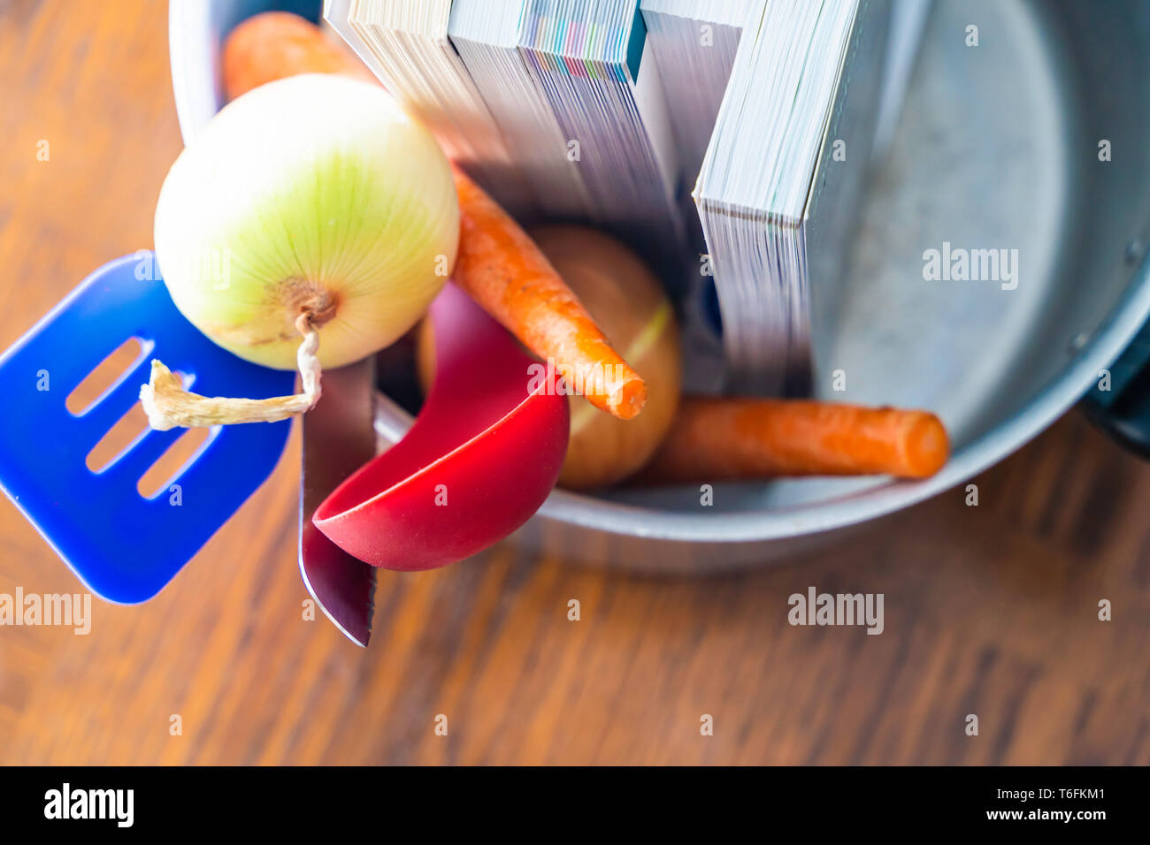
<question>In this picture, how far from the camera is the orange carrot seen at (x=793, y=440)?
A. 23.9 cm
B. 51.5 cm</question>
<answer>B. 51.5 cm</answer>
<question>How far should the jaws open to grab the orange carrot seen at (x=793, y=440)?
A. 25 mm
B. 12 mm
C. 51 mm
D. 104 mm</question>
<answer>A. 25 mm</answer>
